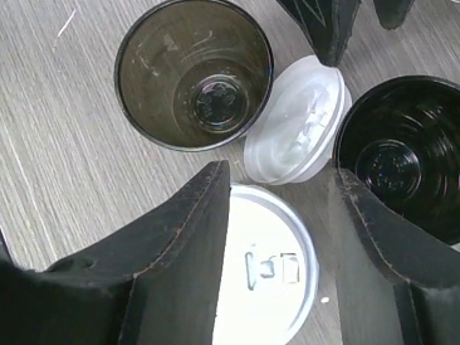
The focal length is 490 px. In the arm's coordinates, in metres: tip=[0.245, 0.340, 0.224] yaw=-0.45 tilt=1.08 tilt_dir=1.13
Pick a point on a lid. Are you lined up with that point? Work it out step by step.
Lid: pixel (268, 285)
Spot straight below the gripper: (282, 200)
Gap right in the picture ≈ -0.006 m
Gap up in the picture ≈ -0.042 m
Picture right, in the arm's axes = (cos(yaw), sin(yaw)) = (cos(-0.45), sin(-0.45)) = (0.900, -0.435)
Picture up, in the arm's axes = (-sin(yaw), cos(yaw)) = (0.435, 0.900)
Move = gap right × picture right + gap up × picture up = -0.006 × (0.900, -0.435) + (-0.042) × (0.435, 0.900) = (-0.024, -0.035) m
New position = tip + move = (0.245, 0.340) + (-0.024, -0.035) = (0.221, 0.305) m
Length of the move = √((-0.024)² + (-0.035)²) = 0.042 m
Lined up (within 0.02 m)? 0.042 ≥ 0.02, so no
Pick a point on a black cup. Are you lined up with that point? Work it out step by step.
Black cup: pixel (419, 140)
Spot straight below the gripper: (282, 200)
Gap right in the picture ≈ 0.086 m
Gap up in the picture ≈ 0.042 m
Picture right, in the arm's axes = (cos(yaw), sin(yaw)) = (cos(-0.45), sin(-0.45)) = (0.900, -0.435)
Picture up, in the arm's axes = (-sin(yaw), cos(yaw)) = (0.435, 0.900)
Move = gap right × picture right + gap up × picture up = 0.086 × (0.900, -0.435) + 0.042 × (0.435, 0.900) = (0.096, 0.000) m
New position = tip + move = (0.245, 0.340) + (0.096, 0.000) = (0.341, 0.340) m
Length of the move = √(0.096² + 0.000²) = 0.096 m
Lined up (within 0.02 m)? 0.096 ≥ 0.02, so no
